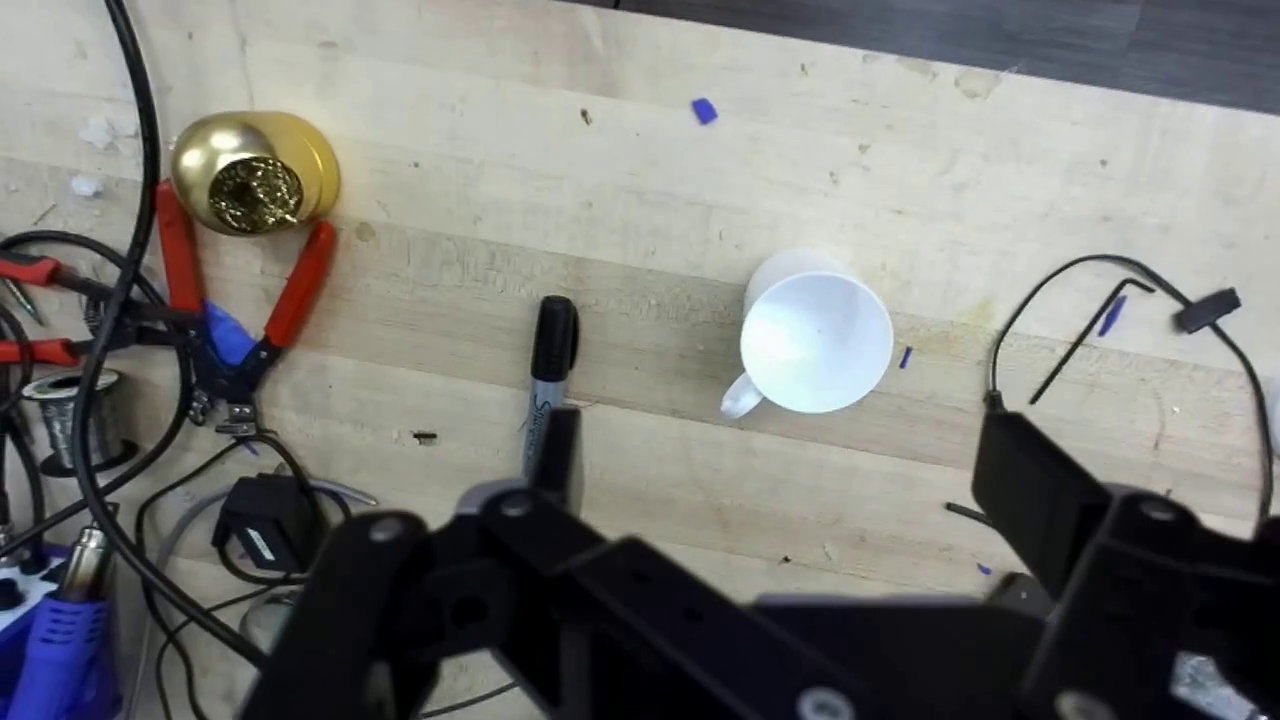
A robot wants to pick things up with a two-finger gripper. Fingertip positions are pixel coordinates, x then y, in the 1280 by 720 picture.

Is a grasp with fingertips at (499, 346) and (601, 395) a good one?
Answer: Yes

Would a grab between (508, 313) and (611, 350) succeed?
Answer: Yes

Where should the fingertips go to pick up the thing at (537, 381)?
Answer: [[520, 346], [592, 362]]

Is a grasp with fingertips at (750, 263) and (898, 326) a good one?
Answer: Yes

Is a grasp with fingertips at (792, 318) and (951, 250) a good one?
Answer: No

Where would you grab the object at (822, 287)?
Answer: [[723, 330], [896, 330]]

